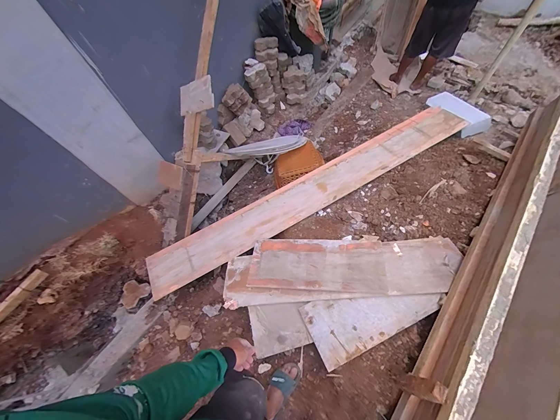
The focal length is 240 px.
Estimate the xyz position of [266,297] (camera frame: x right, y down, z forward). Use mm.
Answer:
(-75, 482, 1312)

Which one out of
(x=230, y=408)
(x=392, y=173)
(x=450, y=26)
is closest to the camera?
(x=230, y=408)

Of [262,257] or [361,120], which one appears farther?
[361,120]

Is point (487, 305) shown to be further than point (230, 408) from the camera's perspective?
Yes

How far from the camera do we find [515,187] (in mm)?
1314

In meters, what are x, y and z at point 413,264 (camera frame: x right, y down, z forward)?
(0.724, 0.293, 1.298)

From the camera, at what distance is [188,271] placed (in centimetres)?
150.3

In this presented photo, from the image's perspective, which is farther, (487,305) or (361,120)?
(361,120)

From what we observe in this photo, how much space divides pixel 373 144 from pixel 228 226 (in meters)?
1.225

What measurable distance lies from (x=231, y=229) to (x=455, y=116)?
1.832 meters

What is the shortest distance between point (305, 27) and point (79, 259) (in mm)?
2420

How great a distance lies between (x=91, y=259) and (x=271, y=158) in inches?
59.69

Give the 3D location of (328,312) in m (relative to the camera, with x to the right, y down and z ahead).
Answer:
(0.247, 0.526, 1.229)

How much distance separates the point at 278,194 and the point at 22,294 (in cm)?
155.2

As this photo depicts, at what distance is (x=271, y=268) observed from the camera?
1.370m

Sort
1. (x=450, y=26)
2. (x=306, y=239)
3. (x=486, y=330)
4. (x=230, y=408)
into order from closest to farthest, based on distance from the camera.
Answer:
(x=230, y=408) → (x=486, y=330) → (x=306, y=239) → (x=450, y=26)

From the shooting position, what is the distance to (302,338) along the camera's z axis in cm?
118.8

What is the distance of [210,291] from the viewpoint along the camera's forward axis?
5.226 ft

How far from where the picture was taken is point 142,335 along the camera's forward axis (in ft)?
5.351

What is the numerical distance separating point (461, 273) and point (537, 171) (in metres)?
0.580

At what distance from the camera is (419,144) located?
1.694 m

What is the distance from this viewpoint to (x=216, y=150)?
203.3 cm

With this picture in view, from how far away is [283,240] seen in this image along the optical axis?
1523mm
